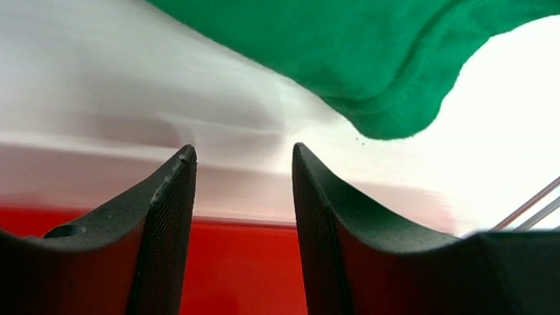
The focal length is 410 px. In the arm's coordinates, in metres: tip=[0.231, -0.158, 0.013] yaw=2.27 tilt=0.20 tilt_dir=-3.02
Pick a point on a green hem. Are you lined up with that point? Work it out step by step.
Green hem: at (411, 113)
Going straight down, the gripper lands at: (237, 135)
Offset right in the image ≈ 0.057 m
Offset up in the image ≈ 0.017 m
Image right, in the arm's axes = (cos(yaw), sin(yaw)) = (cos(2.27), sin(2.27)) = (-0.644, 0.765)
Image up, in the arm's axes = (-sin(yaw), cos(yaw)) = (-0.765, -0.644)
Move = offset right * image right + offset up * image up = 0.057 * (-0.644, 0.765) + 0.017 * (-0.765, -0.644) = (-0.050, 0.033) m
Target = tip + move = (0.231, -0.158) + (-0.050, 0.033) = (0.181, -0.125) m
Length of the move = sqrt((-0.050)^2 + 0.033^2) = 0.060 m
Lined up (within 0.02 m)? 0.060 >= 0.02, so no
